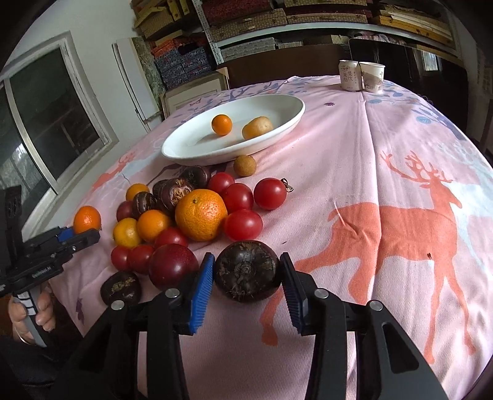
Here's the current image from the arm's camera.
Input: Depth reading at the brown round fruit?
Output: Approximately 214 millimetres.
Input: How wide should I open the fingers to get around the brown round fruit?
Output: Approximately 28 millimetres.
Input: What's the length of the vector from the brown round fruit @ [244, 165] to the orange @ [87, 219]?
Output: Approximately 203 millimetres.
